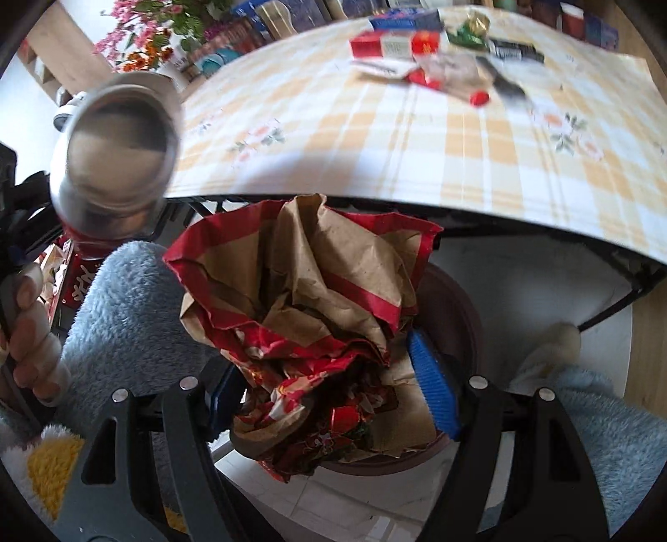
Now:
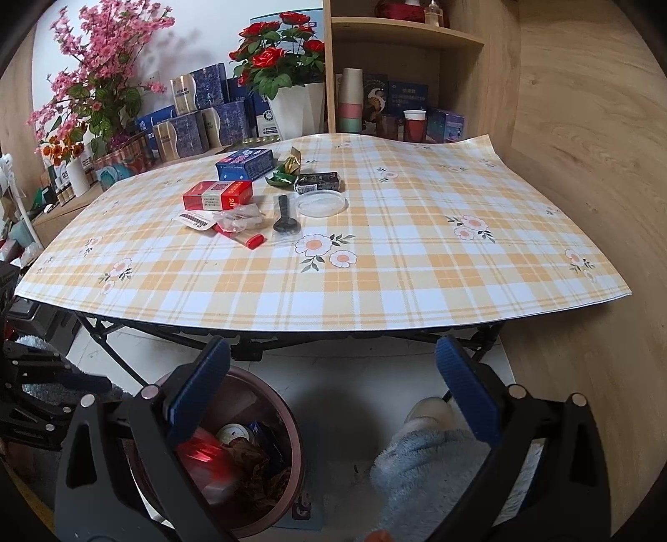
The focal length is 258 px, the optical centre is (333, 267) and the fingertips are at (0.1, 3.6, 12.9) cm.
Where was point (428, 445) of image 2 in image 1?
[593, 388]
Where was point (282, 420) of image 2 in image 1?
[471, 330]
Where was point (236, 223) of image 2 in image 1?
[450, 70]
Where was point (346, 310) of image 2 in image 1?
[618, 218]
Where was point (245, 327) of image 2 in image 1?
[515, 213]
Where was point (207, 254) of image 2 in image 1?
[410, 106]
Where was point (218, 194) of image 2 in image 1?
[404, 40]
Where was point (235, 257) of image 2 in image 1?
[458, 113]
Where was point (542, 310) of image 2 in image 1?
out of view
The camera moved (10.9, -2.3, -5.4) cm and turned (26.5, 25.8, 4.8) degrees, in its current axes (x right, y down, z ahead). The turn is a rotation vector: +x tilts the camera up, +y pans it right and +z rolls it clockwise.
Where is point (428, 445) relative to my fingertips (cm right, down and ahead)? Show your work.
Match in image 1: (593, 388)
Lens distortion: too large to triangulate
Depth by eye ~ 26.2 cm
Right of the camera ~ 12.4 cm
Down from the camera ~ 23.4 cm
From the fingertips = (right, down, depth) - fingertips = (12.4, 23.4, 26.2) - (0.1, 3.6, 12.9) = (12.3, 19.8, 13.3) cm
If I closed now, would that point be between the fingertips? no
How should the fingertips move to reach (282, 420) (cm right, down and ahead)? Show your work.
Match in image 1: (471, 330)
Lens distortion: too large to triangulate
Depth by eye ~ 27.5 cm
Right of the camera ~ -6.4 cm
Down from the camera ~ 19.1 cm
From the fingertips = (right, down, depth) - fingertips = (-6.4, 19.1, 27.5) - (0.1, 3.6, 12.9) = (-6.5, 15.5, 14.6) cm
If I closed now, would that point be between the fingertips? no
